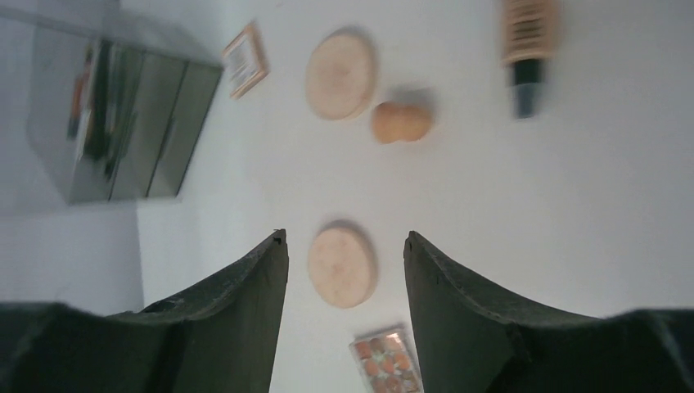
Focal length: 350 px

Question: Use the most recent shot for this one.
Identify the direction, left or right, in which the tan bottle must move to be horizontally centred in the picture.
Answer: left

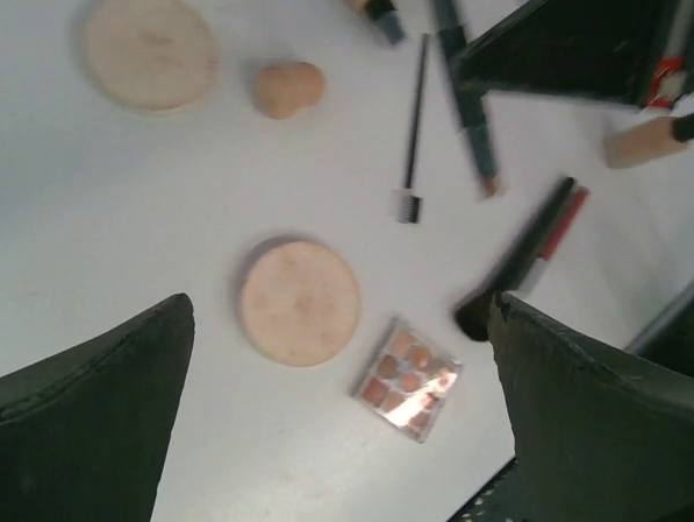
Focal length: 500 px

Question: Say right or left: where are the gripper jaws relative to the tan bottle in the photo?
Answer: left

